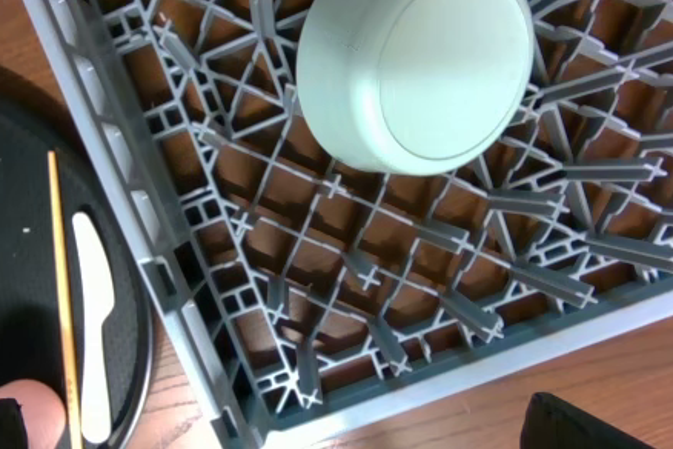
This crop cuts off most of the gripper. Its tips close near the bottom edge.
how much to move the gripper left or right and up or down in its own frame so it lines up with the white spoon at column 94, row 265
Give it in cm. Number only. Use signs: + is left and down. (+12.7, +8.4)
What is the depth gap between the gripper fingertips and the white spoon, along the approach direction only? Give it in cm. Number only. 25.0
